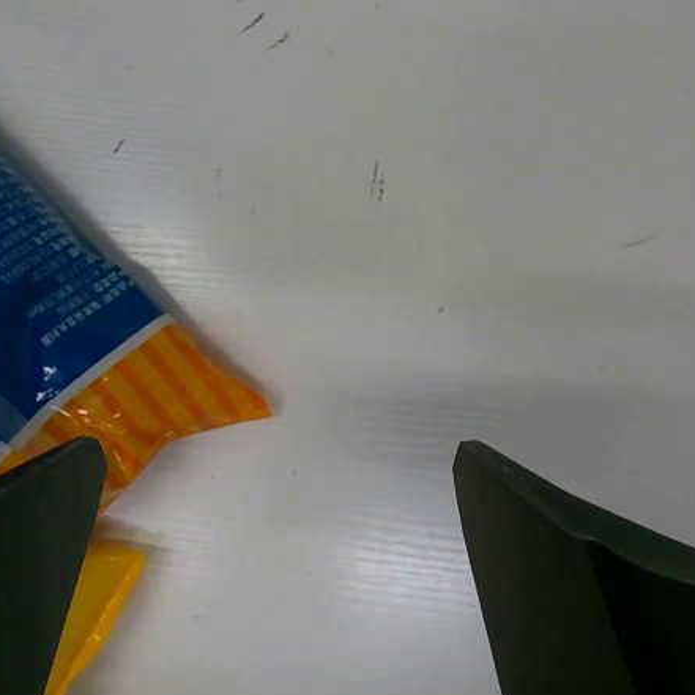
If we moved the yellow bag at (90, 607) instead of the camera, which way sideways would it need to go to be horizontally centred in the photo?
Right.
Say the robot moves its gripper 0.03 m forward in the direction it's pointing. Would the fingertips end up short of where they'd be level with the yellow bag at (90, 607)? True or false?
False.
